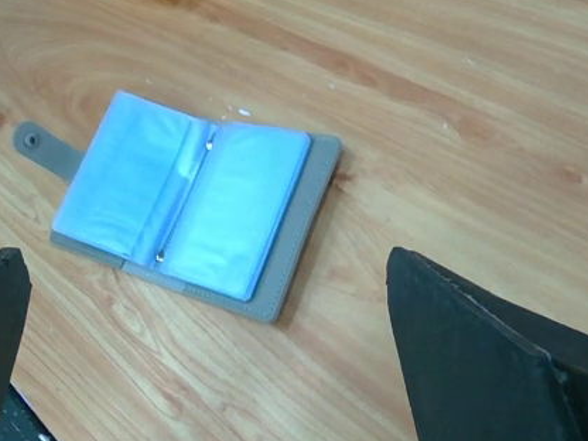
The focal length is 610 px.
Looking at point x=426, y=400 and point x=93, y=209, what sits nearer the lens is point x=426, y=400.
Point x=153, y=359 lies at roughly thirty-two centimetres from the camera.
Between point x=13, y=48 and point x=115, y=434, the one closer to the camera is point x=115, y=434.
